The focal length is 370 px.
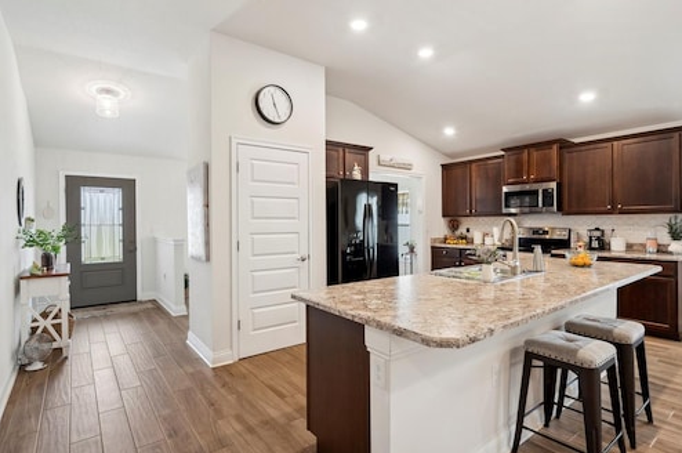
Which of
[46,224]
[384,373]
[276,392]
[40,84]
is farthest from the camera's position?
[46,224]

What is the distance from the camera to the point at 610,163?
4352mm

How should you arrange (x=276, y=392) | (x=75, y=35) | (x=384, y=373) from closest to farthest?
(x=384, y=373) → (x=276, y=392) → (x=75, y=35)

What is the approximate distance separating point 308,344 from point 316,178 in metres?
2.18

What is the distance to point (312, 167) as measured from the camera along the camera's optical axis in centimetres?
391

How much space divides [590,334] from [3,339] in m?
4.06

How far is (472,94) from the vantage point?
4.40 metres

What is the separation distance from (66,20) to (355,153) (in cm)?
307

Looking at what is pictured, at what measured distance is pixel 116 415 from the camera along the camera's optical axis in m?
2.56

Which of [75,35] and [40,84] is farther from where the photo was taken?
[40,84]

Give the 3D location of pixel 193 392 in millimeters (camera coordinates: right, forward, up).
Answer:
(-1093, 2851, -1241)

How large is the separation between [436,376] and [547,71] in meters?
3.49

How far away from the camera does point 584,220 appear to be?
4.90 meters

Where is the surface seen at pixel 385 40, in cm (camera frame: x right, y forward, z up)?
(43, 343, 176)

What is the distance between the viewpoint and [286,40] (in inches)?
136

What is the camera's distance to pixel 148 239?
6.32 metres

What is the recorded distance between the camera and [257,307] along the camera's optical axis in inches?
142

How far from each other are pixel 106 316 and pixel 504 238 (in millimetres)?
5867

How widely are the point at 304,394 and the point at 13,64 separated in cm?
408

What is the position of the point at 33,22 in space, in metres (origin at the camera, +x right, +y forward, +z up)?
(-2.63, 3.22, 1.75)

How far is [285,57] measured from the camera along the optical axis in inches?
147

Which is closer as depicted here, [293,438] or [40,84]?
[293,438]
